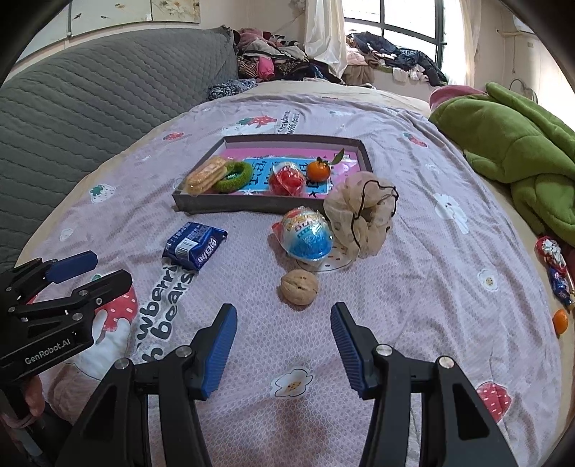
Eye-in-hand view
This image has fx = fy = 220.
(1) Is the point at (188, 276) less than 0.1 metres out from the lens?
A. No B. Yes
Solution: A
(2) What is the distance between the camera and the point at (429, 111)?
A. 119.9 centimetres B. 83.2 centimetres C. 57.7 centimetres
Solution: B
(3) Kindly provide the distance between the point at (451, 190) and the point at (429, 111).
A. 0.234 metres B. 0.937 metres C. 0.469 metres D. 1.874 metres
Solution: B
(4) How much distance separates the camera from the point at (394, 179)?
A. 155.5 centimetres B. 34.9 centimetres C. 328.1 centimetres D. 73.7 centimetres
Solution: B
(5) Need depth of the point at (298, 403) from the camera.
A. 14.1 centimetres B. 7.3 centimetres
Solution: A
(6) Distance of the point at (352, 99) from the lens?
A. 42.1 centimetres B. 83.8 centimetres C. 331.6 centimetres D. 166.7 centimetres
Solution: B
